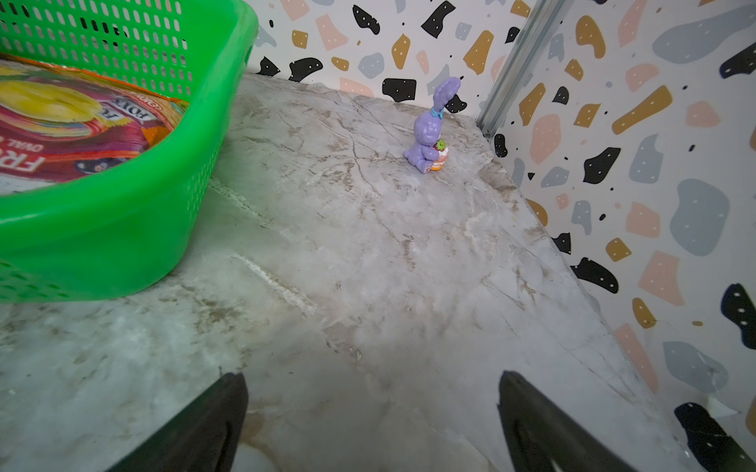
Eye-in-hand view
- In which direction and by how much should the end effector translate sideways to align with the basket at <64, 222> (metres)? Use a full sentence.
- I need to move sideways to line up with the basket at <64, 222>, and the move is 0.089 metres left.
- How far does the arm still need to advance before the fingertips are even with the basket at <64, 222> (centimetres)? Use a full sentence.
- The gripper's remaining advance to be level with the basket at <64, 222> is 0.6 centimetres.
